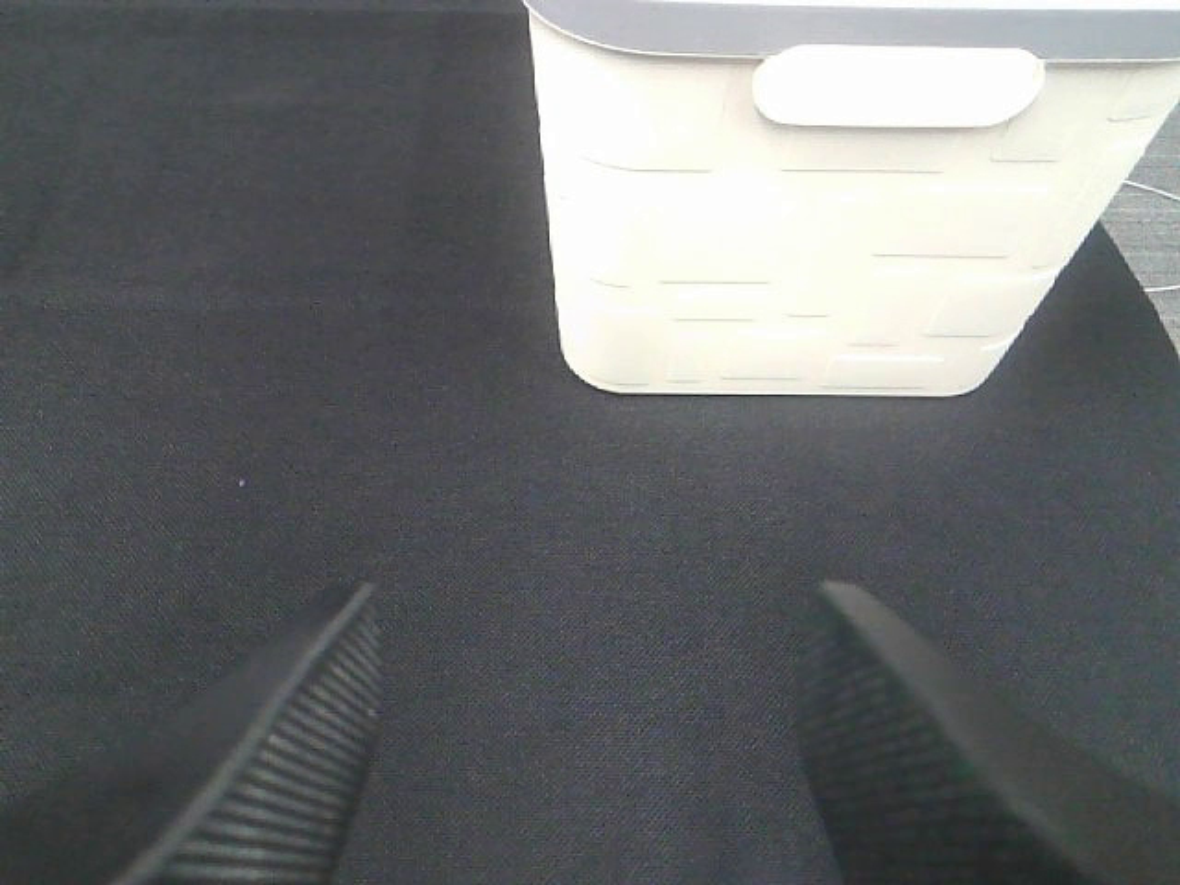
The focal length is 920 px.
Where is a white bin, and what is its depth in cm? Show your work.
Position in the image: (828, 240)
Edges: (546, 198), (1112, 198)
Size in the image = 1112 - 546 = 566 px
Real size: about 21.4 cm
Depth = focal length * real size / size in the image = 920 * 21.4 / 566 = 34.8 cm
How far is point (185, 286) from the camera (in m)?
0.489
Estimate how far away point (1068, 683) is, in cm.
36.3
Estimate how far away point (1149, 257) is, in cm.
52.0
